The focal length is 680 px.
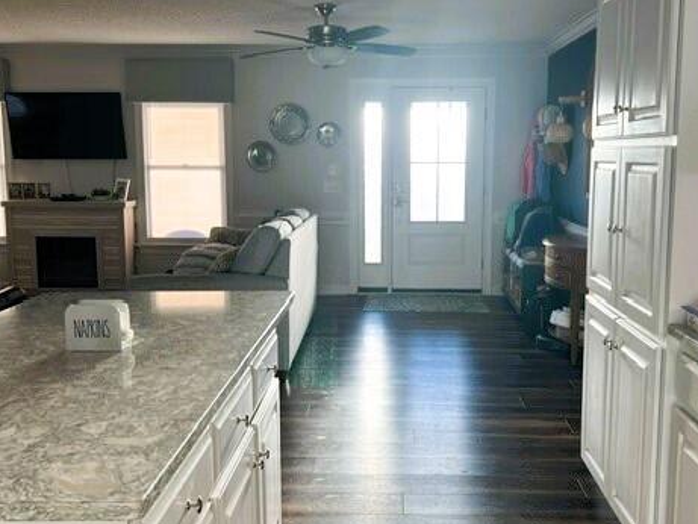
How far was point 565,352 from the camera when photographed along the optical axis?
4948mm

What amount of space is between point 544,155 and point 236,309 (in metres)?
4.50

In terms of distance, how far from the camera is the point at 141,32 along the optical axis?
19.7 feet

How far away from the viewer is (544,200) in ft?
20.2

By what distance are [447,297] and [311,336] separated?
6.17 feet

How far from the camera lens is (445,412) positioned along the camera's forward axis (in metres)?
3.84

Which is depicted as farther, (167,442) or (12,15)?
(12,15)

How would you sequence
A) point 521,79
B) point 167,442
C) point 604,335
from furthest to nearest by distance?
point 521,79
point 604,335
point 167,442

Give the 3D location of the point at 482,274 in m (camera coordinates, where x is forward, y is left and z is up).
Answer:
(6.99, -1.37, -0.13)

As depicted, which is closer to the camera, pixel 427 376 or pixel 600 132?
pixel 600 132

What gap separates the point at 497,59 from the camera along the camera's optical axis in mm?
6664

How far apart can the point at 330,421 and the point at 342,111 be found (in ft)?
12.9

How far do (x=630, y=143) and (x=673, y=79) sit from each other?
39 centimetres

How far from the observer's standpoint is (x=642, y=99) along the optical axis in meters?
2.31

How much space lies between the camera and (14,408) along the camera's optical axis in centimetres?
137

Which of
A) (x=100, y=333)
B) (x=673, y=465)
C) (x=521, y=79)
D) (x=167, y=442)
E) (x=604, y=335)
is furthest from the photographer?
(x=521, y=79)

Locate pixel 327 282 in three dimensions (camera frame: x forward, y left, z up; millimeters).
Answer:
(7140, 218, -210)

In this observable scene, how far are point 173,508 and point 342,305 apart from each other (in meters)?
5.42

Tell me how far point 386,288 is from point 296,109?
2049 millimetres

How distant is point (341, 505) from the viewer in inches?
113

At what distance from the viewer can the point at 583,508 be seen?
110 inches

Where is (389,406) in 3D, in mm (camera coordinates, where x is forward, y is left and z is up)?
(3930, -236, -826)
